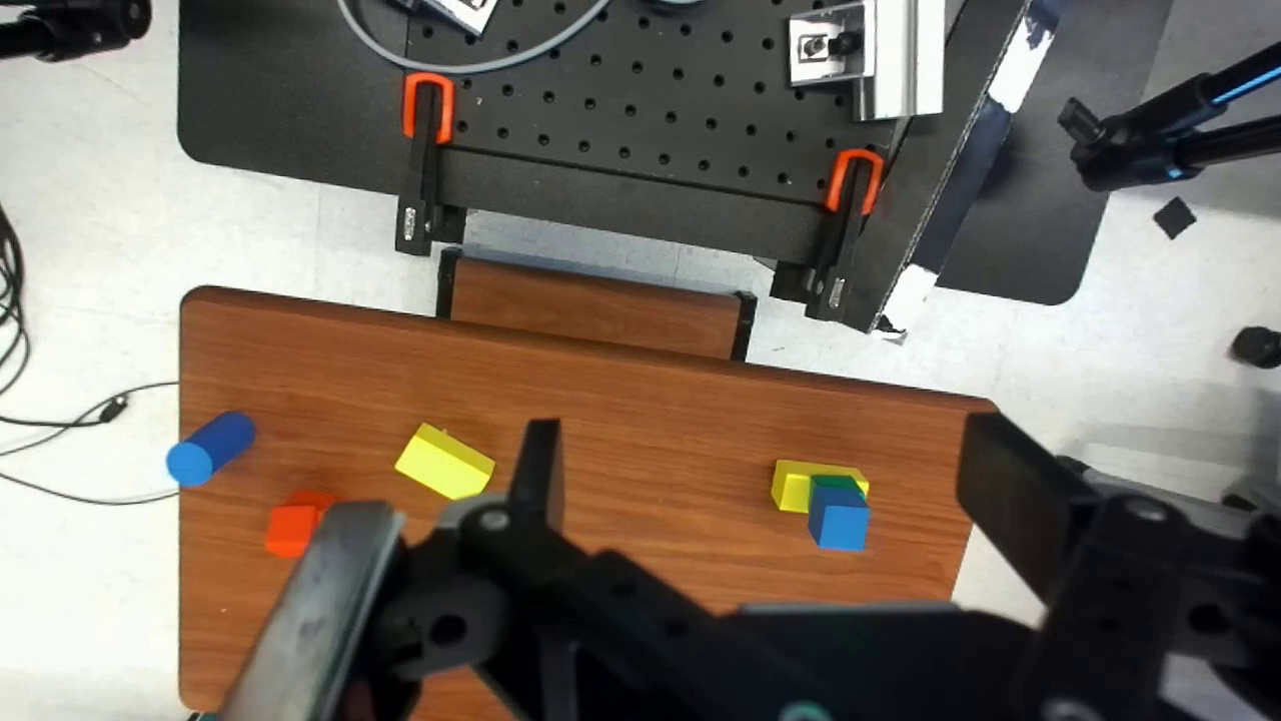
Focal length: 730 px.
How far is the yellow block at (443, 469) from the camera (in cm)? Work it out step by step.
Real span ≈ 3.7 cm
Edge pixels: (431, 490), (459, 442)
Span in pixels = √((459 - 431)² + (490 - 442)²) = 56 px
Depth = focal length · real span / span in pixels = 730 · 3.7 / 56 = 48.2 cm
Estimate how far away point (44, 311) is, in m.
1.274
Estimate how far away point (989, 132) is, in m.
0.455
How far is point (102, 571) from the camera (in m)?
1.429
